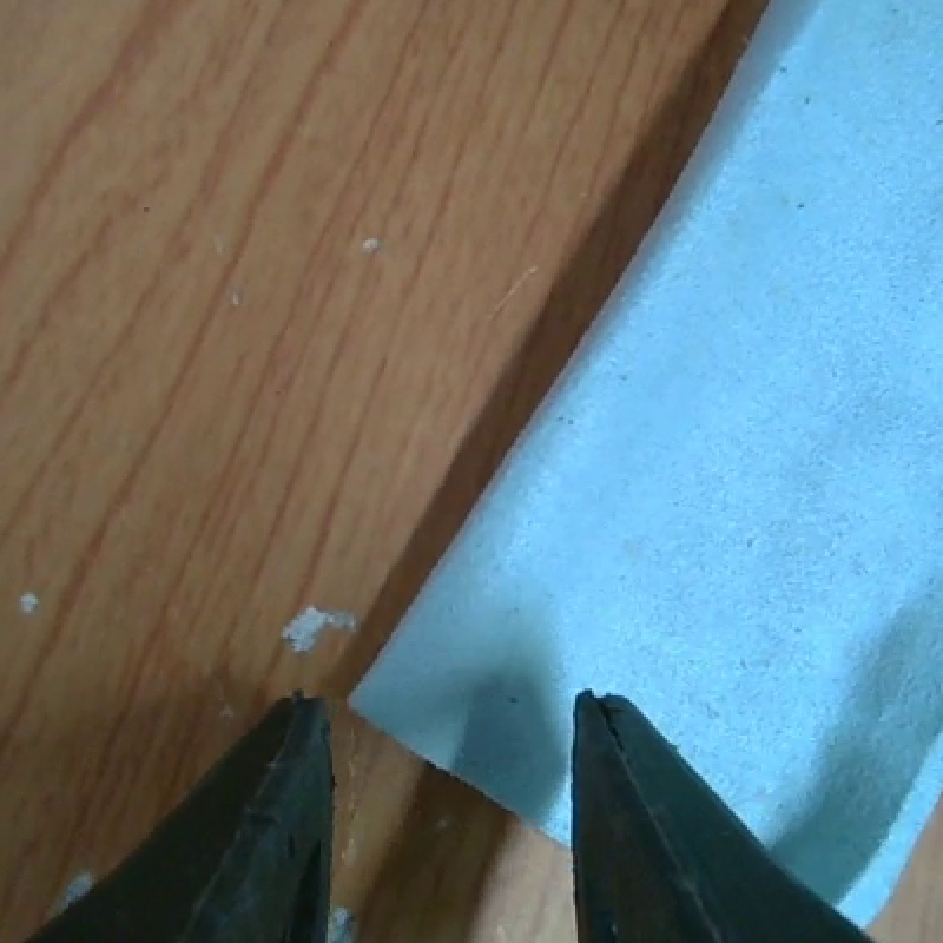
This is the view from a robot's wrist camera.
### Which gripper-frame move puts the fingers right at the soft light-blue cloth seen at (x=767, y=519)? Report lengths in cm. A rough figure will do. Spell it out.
right four centimetres, up one centimetre, forward two centimetres

